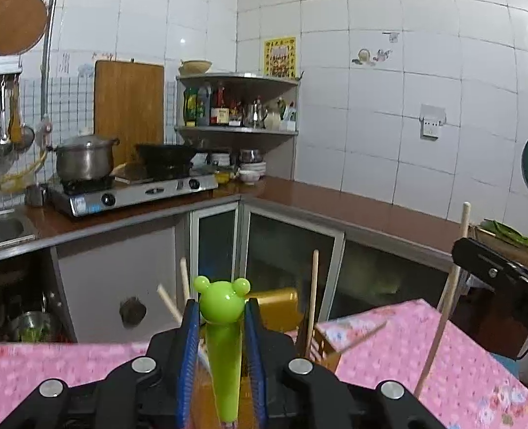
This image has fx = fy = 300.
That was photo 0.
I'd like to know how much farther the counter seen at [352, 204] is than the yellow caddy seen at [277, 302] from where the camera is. 46 inches
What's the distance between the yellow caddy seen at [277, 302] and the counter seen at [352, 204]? 49 inches
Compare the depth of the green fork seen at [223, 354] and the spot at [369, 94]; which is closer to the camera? the green fork seen at [223, 354]
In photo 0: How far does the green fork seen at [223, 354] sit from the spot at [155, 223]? 45 inches
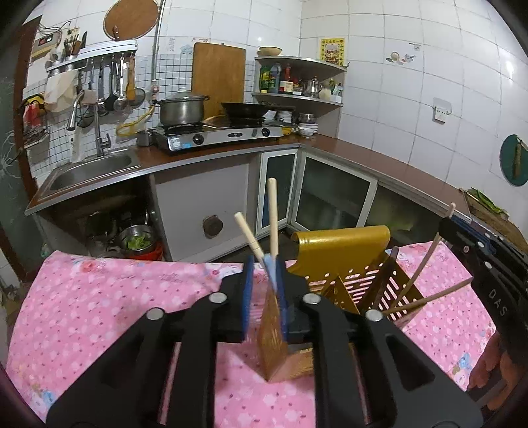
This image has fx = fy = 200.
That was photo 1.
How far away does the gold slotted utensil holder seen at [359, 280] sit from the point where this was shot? 8 inches
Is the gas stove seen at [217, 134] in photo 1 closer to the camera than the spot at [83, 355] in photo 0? no
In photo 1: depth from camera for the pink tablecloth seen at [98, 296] 9 inches
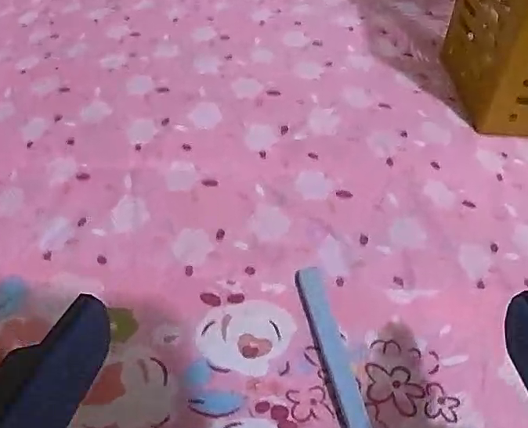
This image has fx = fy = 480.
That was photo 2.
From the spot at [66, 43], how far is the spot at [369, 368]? 9 inches
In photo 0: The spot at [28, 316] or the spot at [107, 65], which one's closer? the spot at [28, 316]
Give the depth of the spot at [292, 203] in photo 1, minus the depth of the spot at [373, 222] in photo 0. 10 inches
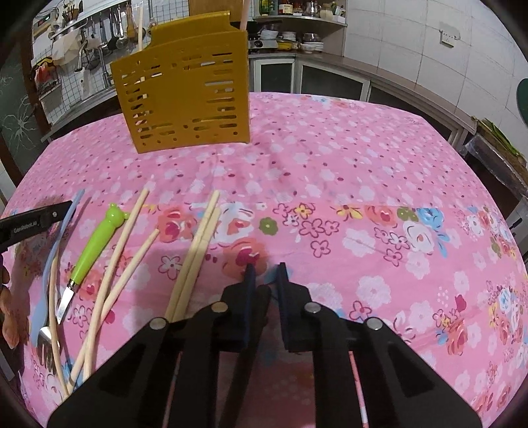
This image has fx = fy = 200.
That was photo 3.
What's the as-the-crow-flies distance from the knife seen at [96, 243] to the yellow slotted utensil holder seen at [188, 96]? 7 inches
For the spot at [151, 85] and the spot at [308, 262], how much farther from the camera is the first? 1 inch
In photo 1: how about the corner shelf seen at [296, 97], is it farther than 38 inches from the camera yes
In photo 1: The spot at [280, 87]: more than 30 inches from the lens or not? yes
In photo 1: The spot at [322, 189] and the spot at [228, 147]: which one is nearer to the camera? the spot at [228, 147]
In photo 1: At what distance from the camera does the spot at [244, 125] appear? 45 inches
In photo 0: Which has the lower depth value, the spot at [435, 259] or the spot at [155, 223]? the spot at [435, 259]
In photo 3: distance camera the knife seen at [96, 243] 5 inches
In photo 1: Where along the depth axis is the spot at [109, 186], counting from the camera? 27 inches
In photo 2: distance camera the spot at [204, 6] 11 inches
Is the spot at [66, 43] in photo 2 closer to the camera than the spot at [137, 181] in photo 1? yes
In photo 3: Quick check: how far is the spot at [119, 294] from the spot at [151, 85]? 8 inches
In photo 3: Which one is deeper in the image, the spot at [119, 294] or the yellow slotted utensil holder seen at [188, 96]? the yellow slotted utensil holder seen at [188, 96]
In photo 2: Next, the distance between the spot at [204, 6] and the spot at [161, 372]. 9 inches
